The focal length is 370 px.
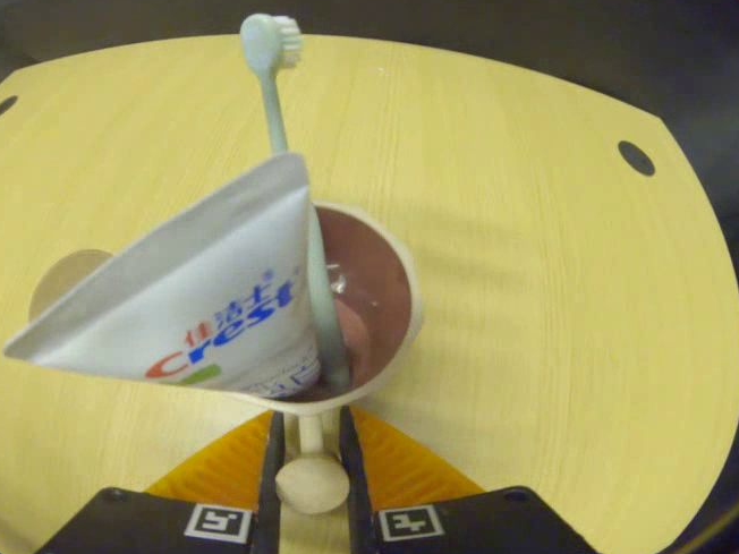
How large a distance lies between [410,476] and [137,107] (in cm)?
39.2

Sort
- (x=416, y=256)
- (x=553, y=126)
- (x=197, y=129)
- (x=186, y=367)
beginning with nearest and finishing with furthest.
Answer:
1. (x=186, y=367)
2. (x=416, y=256)
3. (x=197, y=129)
4. (x=553, y=126)

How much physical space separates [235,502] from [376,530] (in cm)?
3.9

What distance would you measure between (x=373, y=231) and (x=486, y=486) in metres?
0.17

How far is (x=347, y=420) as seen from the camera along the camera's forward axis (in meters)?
0.13

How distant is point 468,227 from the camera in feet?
0.79

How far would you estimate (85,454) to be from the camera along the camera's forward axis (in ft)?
0.47

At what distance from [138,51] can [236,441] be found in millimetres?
522

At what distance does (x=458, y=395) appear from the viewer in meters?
0.19

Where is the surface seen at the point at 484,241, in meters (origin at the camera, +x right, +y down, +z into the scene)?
(0.078, -0.026, 0.237)

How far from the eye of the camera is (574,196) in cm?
26.7

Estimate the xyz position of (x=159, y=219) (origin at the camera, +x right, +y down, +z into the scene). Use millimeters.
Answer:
(-143, -44, 218)

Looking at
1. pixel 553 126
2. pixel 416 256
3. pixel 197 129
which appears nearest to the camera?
pixel 416 256

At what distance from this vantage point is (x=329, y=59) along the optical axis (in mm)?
320

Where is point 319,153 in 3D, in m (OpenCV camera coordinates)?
(-0.036, -0.105, 0.257)

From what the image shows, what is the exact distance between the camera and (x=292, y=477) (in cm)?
9.5

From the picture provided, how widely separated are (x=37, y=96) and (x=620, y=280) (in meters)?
0.70

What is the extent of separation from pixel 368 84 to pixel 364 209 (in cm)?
16.8

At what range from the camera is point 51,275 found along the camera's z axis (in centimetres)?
18.6

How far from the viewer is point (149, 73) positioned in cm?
29.7

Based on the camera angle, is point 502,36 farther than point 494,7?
Yes

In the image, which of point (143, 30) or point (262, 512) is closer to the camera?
point (262, 512)

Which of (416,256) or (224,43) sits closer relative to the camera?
(416,256)
